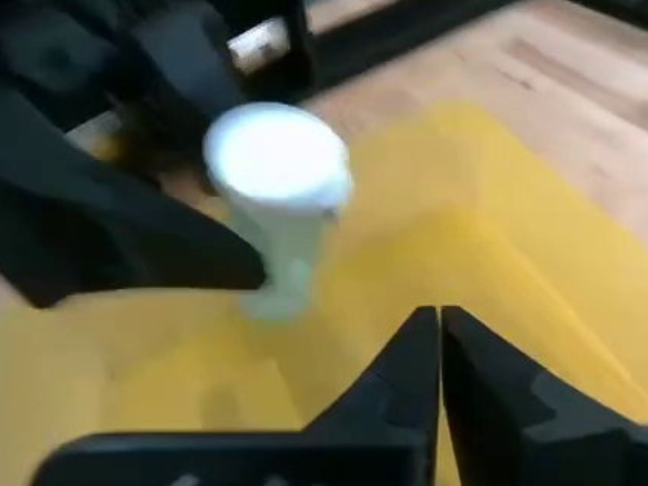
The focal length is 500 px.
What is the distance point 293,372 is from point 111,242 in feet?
0.496

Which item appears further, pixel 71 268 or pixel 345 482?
pixel 71 268

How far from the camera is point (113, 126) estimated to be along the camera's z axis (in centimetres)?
14.8

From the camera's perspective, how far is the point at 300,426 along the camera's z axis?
239 mm

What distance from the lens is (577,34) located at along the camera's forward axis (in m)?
0.389

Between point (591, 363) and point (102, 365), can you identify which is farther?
point (102, 365)

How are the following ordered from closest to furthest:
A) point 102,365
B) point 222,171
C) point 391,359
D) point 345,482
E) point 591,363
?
point 345,482, point 391,359, point 222,171, point 591,363, point 102,365

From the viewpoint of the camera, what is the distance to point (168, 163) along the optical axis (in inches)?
5.79

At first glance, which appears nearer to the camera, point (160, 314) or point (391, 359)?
point (391, 359)

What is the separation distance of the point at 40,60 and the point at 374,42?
0.360 metres

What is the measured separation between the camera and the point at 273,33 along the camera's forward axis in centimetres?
17.3

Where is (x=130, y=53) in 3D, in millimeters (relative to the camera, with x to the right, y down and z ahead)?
(-50, -50, 139)

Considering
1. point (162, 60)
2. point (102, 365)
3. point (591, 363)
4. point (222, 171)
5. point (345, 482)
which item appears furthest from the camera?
point (102, 365)

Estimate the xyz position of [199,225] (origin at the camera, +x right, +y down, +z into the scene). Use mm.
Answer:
(-30, -4, 129)

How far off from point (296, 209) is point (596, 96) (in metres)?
0.309

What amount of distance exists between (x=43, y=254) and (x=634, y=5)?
435 mm

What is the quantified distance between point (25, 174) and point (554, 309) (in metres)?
0.217

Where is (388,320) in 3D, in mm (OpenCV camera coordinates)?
(35, 41, 262)

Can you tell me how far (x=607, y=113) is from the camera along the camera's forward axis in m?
0.316

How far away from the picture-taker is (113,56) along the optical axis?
14.1 centimetres

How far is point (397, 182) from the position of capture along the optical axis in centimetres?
29.9

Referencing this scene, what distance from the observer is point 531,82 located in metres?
0.365

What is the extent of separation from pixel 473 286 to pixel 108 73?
19.2 centimetres
